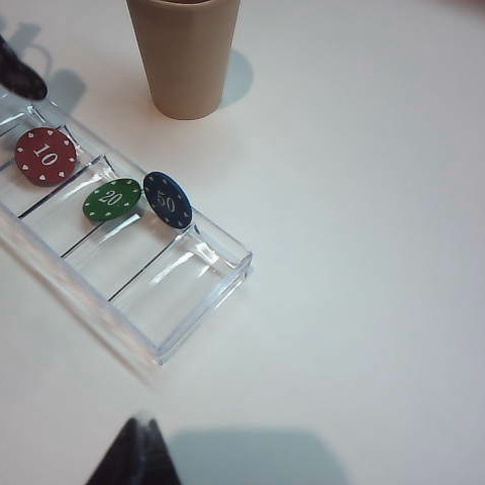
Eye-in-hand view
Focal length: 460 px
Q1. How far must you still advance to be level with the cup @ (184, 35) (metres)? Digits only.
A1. 0.232

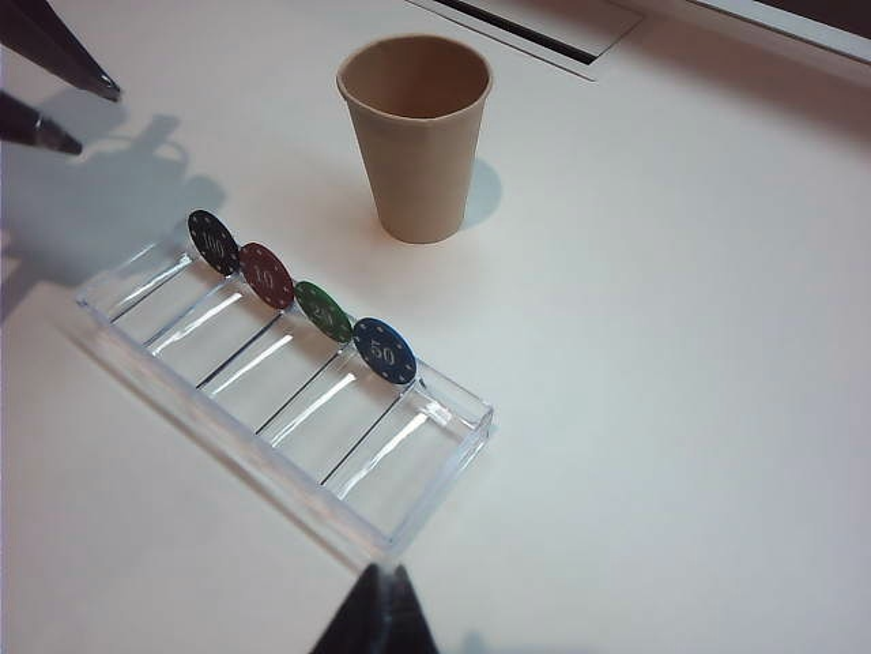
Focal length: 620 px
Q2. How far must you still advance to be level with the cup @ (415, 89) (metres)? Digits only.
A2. 0.302

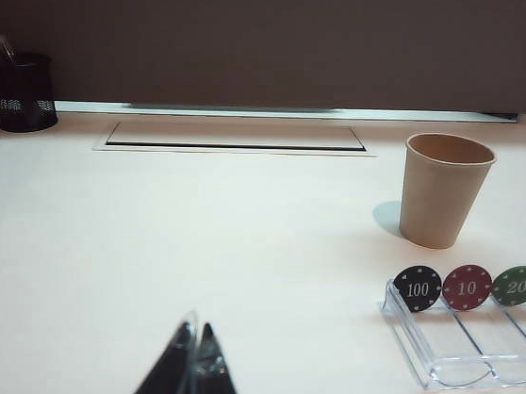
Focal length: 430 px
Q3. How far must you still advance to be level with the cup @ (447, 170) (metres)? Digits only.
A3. 0.254

